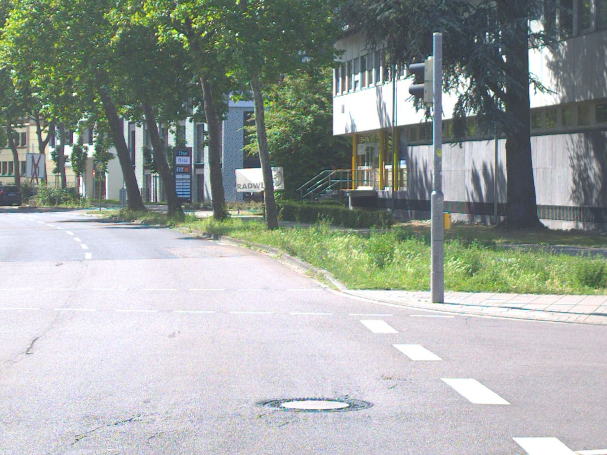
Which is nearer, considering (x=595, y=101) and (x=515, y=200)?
(x=595, y=101)

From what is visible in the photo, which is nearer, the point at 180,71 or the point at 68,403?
the point at 68,403

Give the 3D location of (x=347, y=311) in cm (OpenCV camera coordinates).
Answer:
(51, 96, 1995)

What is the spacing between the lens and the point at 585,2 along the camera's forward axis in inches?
1981

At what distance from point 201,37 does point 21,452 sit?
45836 millimetres

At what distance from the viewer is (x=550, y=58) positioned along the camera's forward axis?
53312 millimetres

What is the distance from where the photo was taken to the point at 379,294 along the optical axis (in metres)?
22.3

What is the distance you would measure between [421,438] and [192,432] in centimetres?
136

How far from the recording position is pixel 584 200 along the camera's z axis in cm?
5167

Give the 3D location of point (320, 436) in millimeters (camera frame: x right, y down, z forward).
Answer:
(98, 1216, 10088)

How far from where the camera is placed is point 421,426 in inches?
412

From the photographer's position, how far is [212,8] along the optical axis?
49563mm

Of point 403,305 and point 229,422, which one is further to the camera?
point 403,305

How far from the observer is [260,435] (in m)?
10.1

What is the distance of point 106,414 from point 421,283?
13.3 metres

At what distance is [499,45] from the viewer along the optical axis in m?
43.3

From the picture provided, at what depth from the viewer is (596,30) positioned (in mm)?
49403

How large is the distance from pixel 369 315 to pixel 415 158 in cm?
5571

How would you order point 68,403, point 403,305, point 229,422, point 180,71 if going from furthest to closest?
point 180,71 > point 403,305 > point 68,403 > point 229,422

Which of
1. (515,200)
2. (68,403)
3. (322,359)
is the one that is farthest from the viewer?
(515,200)

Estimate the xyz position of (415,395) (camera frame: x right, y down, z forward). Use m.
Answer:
(0.78, 1.16, 11.91)

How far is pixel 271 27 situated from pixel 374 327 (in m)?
24.0

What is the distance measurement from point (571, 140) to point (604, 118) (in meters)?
3.03
